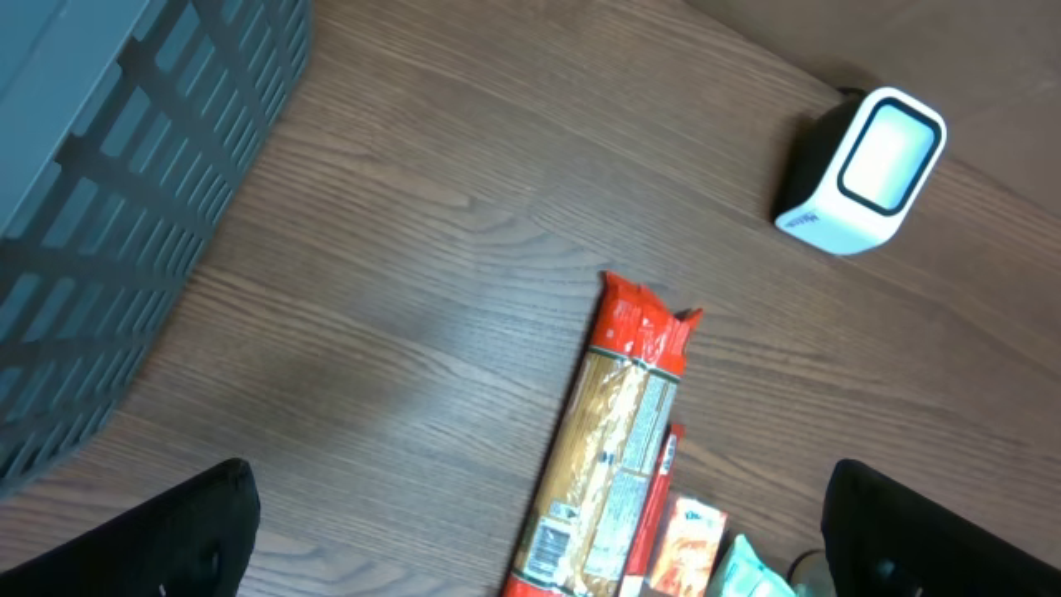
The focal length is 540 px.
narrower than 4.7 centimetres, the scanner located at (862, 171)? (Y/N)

N

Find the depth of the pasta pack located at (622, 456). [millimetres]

416 millimetres

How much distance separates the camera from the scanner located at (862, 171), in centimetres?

44.8 centimetres

